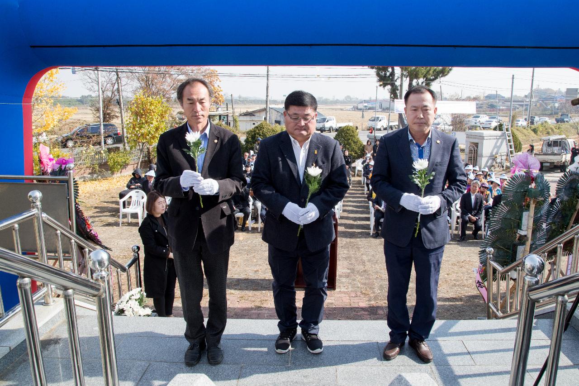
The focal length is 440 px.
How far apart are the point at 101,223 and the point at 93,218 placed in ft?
2.17

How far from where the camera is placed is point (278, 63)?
3902 mm

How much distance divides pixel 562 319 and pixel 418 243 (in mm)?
1161

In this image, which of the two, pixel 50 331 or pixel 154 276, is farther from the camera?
pixel 154 276

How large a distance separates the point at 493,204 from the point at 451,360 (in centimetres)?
893

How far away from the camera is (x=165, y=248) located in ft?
16.6

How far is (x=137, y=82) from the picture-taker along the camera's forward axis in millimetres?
31766

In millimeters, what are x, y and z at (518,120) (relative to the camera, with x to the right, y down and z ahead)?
(22189, -7023, 43125)

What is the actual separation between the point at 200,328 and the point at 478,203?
32.0 ft

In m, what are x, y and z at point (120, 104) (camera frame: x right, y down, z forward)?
(-9.99, -5.23, 26.22)

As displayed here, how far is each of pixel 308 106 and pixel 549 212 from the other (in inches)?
142

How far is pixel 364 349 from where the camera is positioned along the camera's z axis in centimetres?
328

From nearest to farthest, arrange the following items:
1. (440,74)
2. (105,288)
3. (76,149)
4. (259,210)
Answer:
(105,288) → (259,210) → (76,149) → (440,74)

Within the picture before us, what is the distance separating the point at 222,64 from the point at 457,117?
1643 inches

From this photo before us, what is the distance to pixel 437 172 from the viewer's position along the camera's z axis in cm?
312

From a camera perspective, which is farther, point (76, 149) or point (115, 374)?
point (76, 149)

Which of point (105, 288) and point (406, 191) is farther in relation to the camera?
point (406, 191)

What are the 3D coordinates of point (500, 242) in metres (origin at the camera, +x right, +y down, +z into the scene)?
(2.65, 0.63, 5.59)

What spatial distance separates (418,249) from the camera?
3.11 m

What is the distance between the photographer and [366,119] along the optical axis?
69625 millimetres

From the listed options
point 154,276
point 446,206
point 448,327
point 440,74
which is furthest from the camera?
point 440,74

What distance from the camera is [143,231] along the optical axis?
5078 millimetres

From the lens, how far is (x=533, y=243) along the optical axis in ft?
16.9
